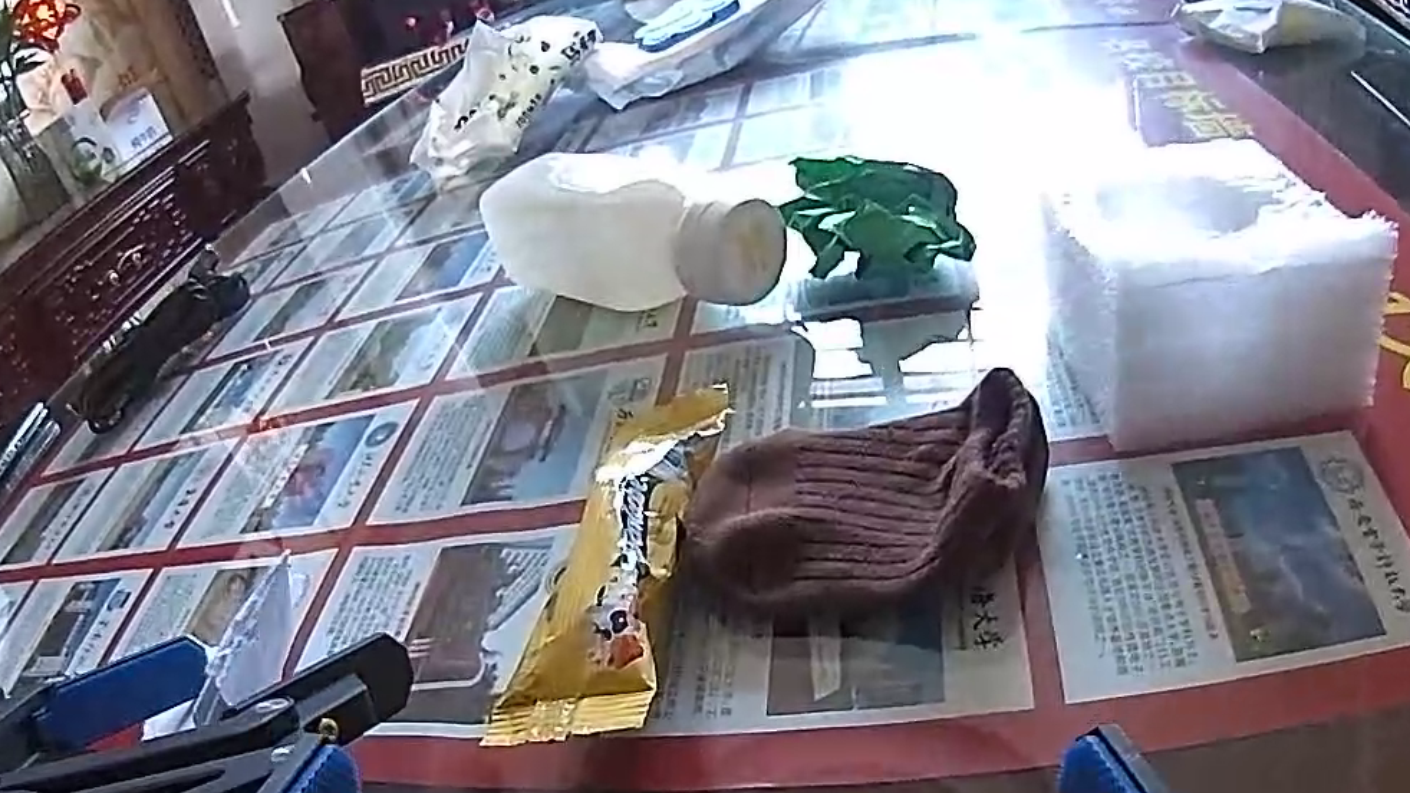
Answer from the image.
Suppose a laser rangefinder on the camera measures both. Which reflection returns later, the white foam block @ (x=1222, y=302) or the bottle @ (x=608, y=230)?
the bottle
Which side of the bottle @ (x=608, y=230) needs a block so the white foam block @ (x=1222, y=302) can't slide sideways into it, left or right, from the camera's view?
right
To stack the white foam block @ (x=1222, y=302) on top of the bottle @ (x=608, y=230), which way across the picture must the white foam block @ (x=1222, y=302) be moved, left or right?
left
